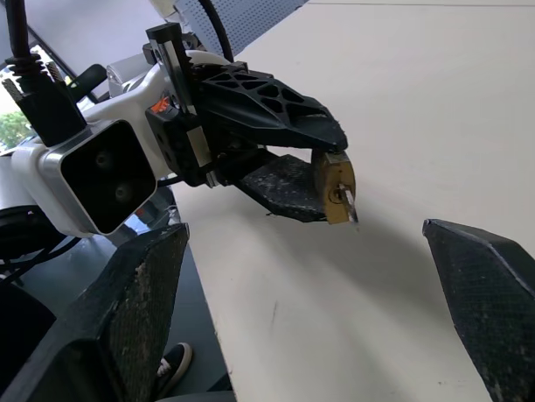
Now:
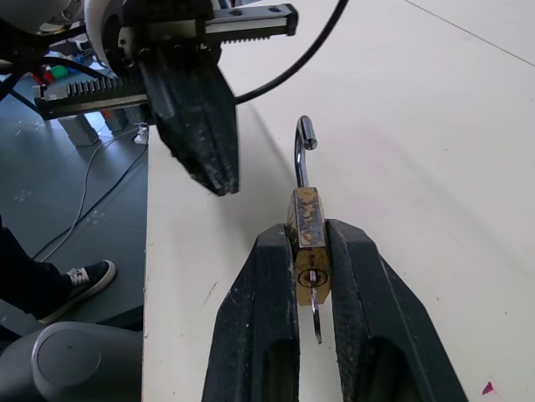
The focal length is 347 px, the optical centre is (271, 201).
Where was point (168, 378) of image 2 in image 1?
out of view
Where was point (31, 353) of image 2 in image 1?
out of view
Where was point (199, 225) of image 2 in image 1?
[244, 259]
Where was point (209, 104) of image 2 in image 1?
moved
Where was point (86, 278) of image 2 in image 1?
[167, 366]
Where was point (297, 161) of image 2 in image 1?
moved
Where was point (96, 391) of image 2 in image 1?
out of view
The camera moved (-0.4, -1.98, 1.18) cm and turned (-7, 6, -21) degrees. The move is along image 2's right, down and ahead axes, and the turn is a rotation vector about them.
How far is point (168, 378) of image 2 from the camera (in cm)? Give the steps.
Same point in image 1: out of view, so can't triangulate
Depth by eye ≈ 17.6 cm
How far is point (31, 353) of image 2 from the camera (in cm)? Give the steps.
Same point in image 1: out of view, so can't triangulate
Depth by eye ≈ 31.1 cm
